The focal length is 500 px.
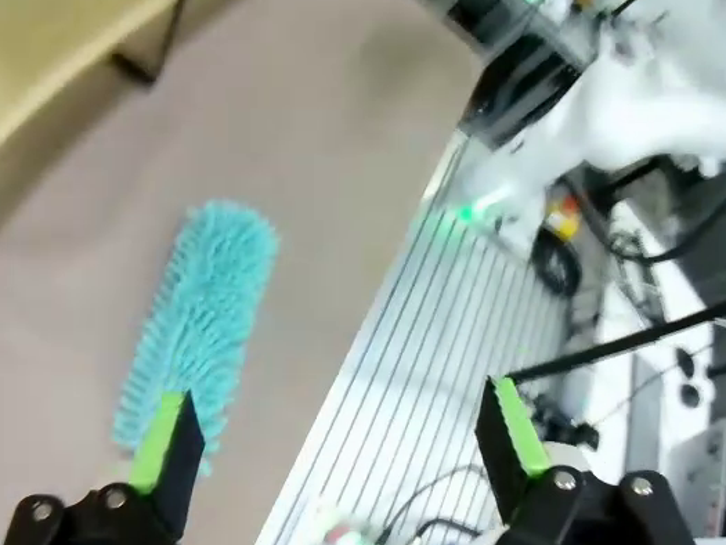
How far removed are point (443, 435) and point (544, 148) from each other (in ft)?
1.78

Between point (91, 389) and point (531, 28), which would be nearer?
point (91, 389)

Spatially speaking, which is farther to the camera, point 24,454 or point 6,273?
point 6,273

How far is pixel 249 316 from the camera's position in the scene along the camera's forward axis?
534 mm

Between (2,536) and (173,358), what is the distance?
261 millimetres

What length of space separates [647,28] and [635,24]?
0.743 feet

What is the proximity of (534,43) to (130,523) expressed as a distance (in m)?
2.68

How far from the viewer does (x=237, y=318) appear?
1.704 ft

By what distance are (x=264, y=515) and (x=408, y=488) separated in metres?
0.33

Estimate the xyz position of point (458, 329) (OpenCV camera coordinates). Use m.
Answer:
(0.176, 0.105, 0.908)

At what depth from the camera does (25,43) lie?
1.130 ft

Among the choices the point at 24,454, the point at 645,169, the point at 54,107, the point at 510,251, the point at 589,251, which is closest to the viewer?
the point at 24,454

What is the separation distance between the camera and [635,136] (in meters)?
0.72

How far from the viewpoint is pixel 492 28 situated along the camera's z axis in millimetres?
2214

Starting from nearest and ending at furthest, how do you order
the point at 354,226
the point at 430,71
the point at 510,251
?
the point at 354,226
the point at 430,71
the point at 510,251

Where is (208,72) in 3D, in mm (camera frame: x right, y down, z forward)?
(-211, -276, 631)

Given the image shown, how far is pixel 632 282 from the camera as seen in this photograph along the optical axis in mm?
1100

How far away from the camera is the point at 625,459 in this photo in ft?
2.91

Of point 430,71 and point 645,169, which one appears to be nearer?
point 430,71

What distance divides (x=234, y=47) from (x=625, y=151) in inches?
24.82

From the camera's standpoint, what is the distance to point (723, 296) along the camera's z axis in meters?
2.60

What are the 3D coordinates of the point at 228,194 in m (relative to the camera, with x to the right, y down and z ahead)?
(-0.163, -0.096, 0.593)

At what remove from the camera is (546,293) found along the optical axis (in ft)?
3.55
